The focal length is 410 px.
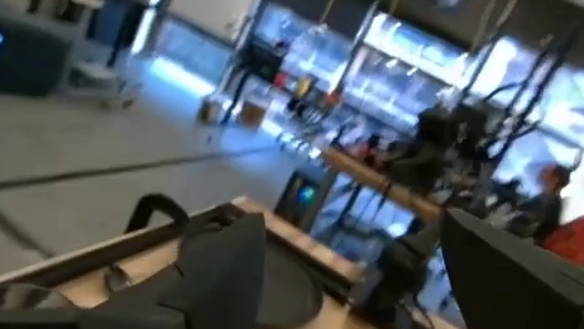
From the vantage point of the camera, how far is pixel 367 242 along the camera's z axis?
10.100ft

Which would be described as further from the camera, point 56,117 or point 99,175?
point 56,117

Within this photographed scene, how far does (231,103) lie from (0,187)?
10.846ft

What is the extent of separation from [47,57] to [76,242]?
1.934 metres

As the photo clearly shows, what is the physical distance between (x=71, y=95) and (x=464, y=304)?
419.1cm

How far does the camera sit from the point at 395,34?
15.507 feet

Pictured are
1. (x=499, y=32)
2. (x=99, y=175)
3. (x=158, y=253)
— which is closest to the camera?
(x=158, y=253)

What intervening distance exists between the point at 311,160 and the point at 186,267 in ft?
16.656

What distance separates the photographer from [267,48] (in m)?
4.749

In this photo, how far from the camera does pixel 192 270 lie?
73mm

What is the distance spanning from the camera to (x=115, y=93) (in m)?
4.040

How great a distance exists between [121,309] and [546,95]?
542.0 cm

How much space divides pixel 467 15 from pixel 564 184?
2540 millimetres

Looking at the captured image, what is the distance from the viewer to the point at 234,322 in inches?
3.16

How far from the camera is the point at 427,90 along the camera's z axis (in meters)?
4.729

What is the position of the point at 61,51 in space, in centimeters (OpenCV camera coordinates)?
(-180.5, -88.9, 328.1)

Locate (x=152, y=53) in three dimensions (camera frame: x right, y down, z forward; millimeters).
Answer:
(-1779, -1417, 5311)

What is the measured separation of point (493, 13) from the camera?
4.491 m

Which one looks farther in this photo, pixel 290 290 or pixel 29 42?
pixel 29 42

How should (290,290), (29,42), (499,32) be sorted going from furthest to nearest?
(499,32) > (29,42) > (290,290)

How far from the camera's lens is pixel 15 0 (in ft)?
10.461

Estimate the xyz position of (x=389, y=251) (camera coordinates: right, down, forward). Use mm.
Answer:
(176, 155, 727)

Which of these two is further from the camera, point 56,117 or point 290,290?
point 56,117
